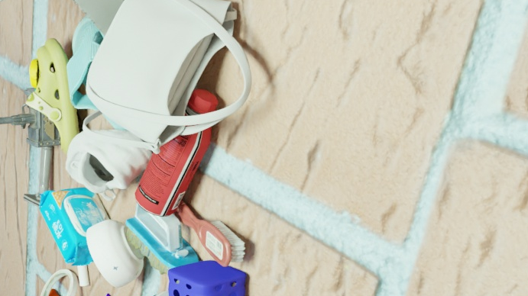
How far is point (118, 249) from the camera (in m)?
1.035
